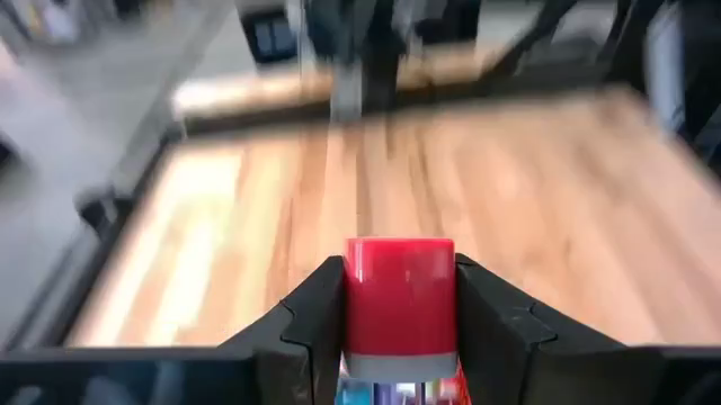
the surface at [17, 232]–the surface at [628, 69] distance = 2.549 m.
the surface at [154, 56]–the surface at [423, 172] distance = 3.427 m.
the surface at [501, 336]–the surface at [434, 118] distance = 0.524 m.
